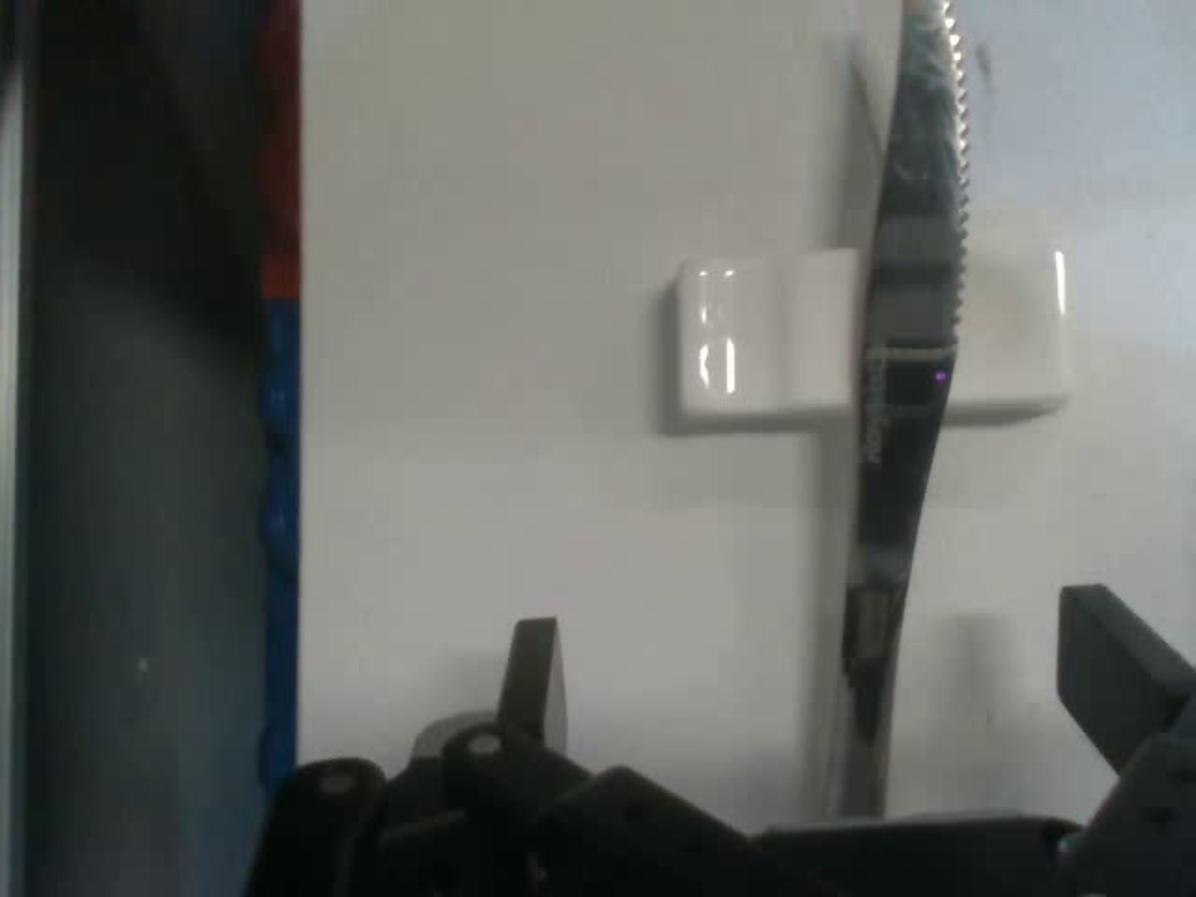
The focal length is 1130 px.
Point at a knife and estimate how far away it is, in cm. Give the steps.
Pixel: (909, 376)
Edge pixels: (858, 404), (944, 412)
Span in the image = sqrt((944 - 858)**2 + (412 - 404)**2) = 86 px
True span ~ 1.6 cm
Depth = focal length * true span / span in the image = 1130 * 1.6 / 86 = 21.0 cm
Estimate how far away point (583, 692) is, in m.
0.232
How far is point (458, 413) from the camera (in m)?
0.242
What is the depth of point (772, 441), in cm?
23.0
